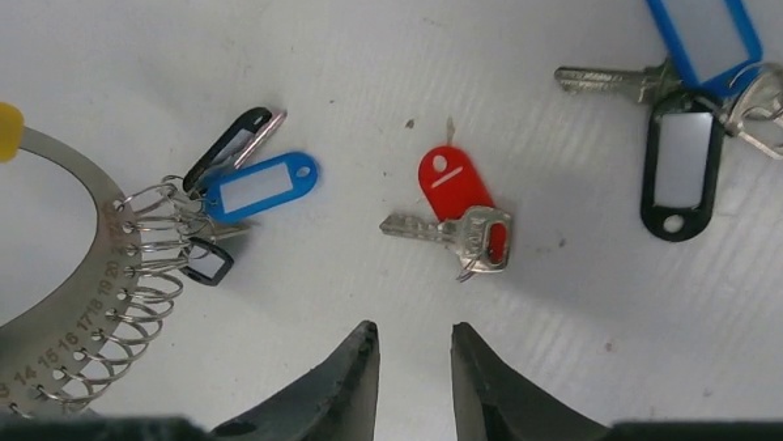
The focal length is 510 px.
Q: If the silver key @ (649, 85) and the red-tagged key @ (451, 183) traded places, would the red-tagged key @ (451, 183) then be on the left or right of the silver key @ (649, 85) in the photo?
A: Right
Q: If the gripper were directly over the blue-tagged key @ (701, 17) but should be over the red-tagged key @ (451, 183), which way should it shift to correct the error, right or left?
A: Left
Q: If this photo were cropped to just its left half, would most of the blue-tagged key @ (701, 17) survive the crop?
A: No
Q: With columns numbered from the left edge, is the column shift that would bring the silver key @ (649, 85) to the centre negative or positive?
A: Negative
